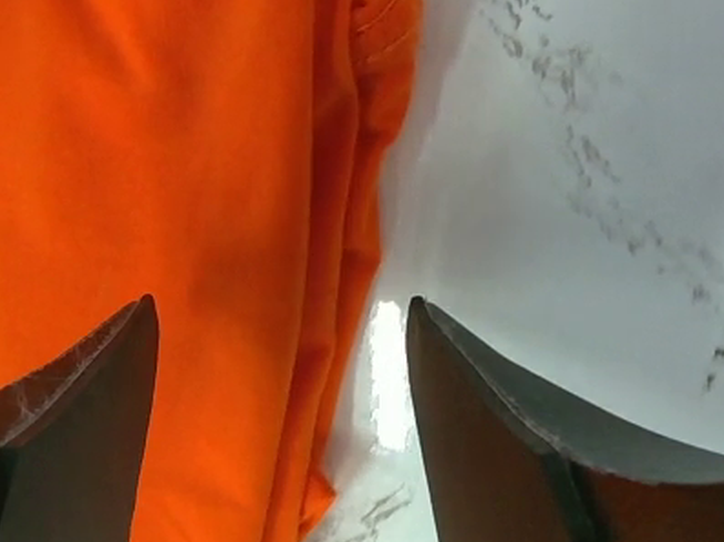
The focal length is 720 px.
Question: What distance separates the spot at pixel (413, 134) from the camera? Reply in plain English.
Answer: About 152 mm.

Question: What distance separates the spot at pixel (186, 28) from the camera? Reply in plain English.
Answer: About 135 mm.

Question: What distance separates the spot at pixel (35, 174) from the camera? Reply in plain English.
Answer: About 158 mm.

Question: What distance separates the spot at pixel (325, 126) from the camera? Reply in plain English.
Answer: About 142 mm.

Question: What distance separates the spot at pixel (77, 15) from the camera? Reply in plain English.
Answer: About 139 mm.

